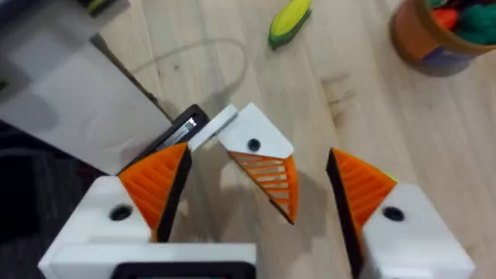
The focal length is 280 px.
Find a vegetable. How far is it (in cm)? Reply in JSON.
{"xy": [291, 19], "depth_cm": 40.3}
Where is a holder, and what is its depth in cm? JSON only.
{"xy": [256, 135], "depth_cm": 22.3}
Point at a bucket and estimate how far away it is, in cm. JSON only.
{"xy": [434, 32], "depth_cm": 34.3}
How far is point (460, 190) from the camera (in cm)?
40.3
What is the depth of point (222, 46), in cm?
42.7
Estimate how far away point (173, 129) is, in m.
0.21
